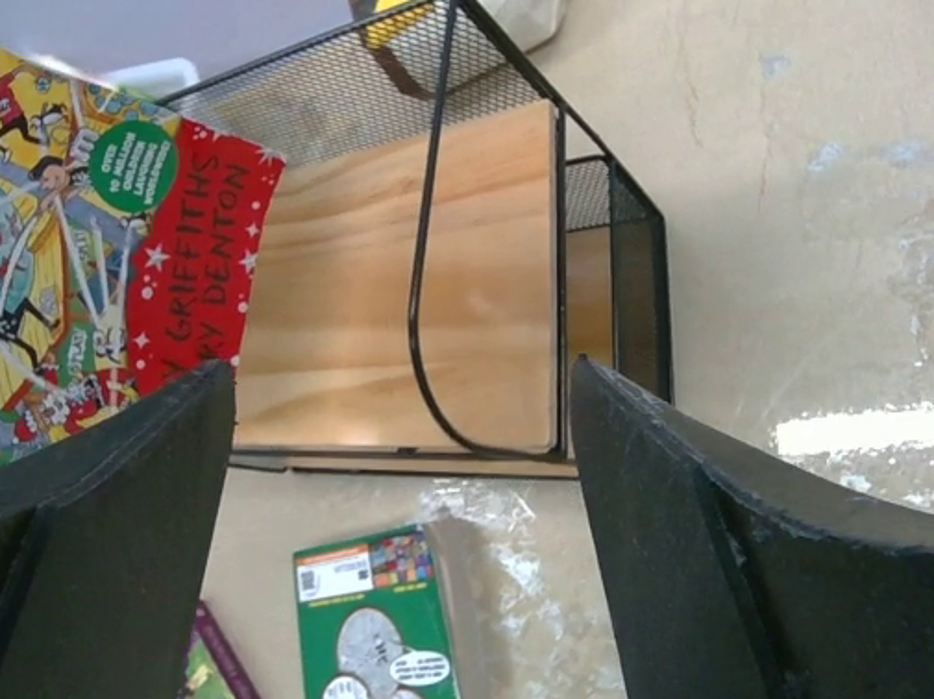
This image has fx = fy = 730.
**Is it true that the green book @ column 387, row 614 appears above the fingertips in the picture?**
No.

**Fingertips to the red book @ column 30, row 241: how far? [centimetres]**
roughly 13.8cm

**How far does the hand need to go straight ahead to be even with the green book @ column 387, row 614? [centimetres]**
Around 5.3cm forward.

